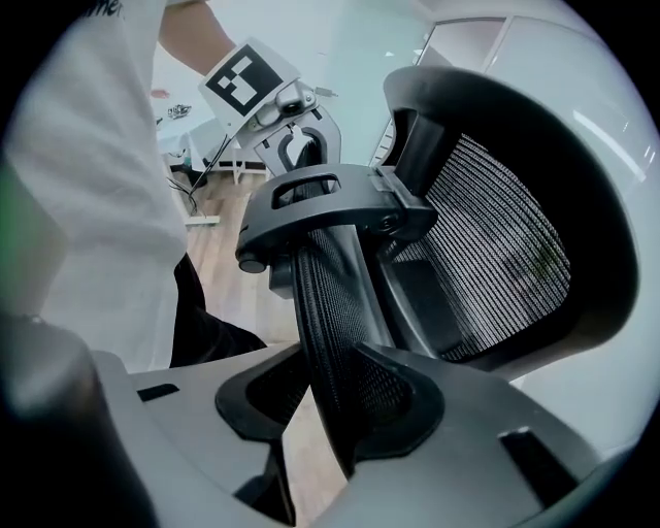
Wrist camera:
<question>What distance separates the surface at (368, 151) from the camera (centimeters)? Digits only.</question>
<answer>165.0</answer>
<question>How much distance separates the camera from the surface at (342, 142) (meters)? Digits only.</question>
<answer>1.523</answer>
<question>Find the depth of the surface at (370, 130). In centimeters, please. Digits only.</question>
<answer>142.8</answer>
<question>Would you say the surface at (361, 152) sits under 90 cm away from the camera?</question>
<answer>No</answer>
